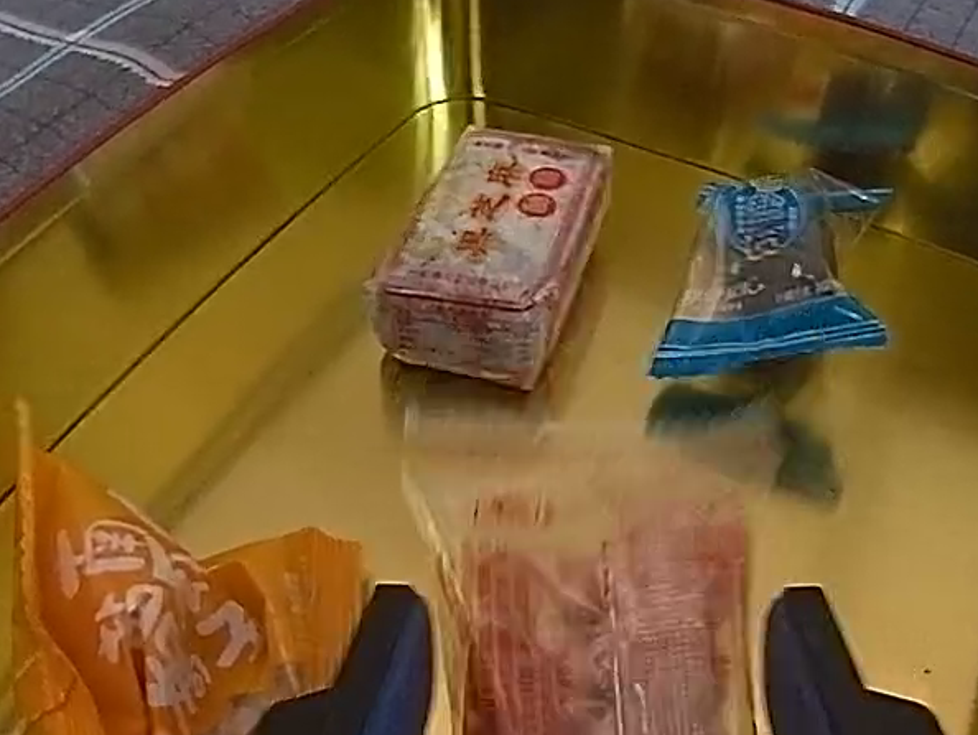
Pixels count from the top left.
Which of the orange packet at (140, 650) or the blue packet at (759, 280) could a straight wire from the camera reach only using the longer length? Return JSON.
=> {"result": "the blue packet"}
If you kept only the pixel columns with index above width / 2, would the blue packet at (759, 280) still be visible? Return JSON.
=> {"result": "yes"}
Would `dist(the orange packet at (140, 650)) < dist(the blue packet at (759, 280))` evaluate to true, with dist measured from the camera? Return JSON.
=> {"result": "yes"}
Keeping the orange packet at (140, 650) visible while masking the blue packet at (759, 280), from which side of the image should a card slide in: left or right? Return JSON.
=> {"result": "right"}
